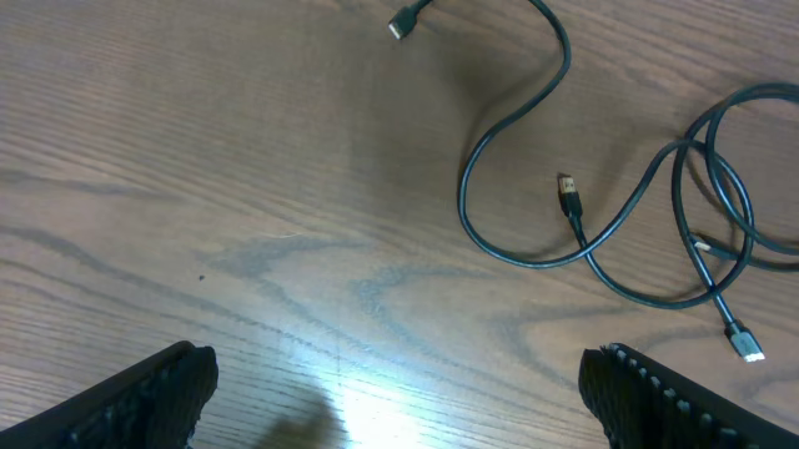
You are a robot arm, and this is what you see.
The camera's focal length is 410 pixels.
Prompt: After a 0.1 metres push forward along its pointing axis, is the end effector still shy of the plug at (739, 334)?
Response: yes

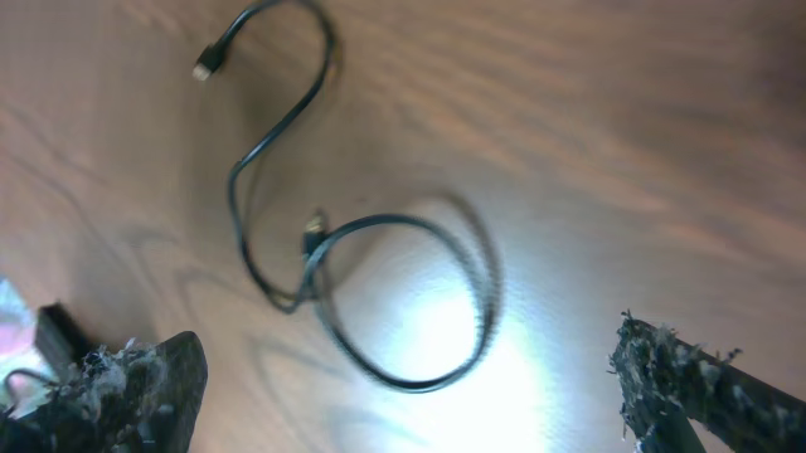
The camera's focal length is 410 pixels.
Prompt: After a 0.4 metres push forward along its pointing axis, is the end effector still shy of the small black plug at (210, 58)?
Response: no

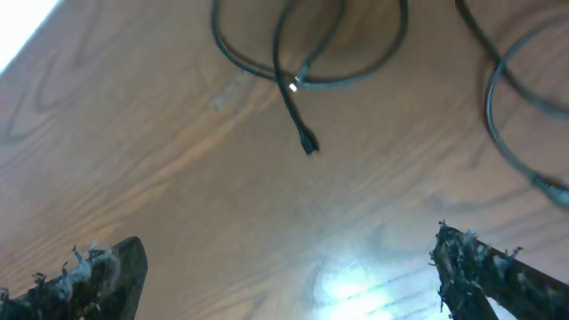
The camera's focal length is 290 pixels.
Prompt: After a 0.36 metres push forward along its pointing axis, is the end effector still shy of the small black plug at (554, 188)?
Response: no

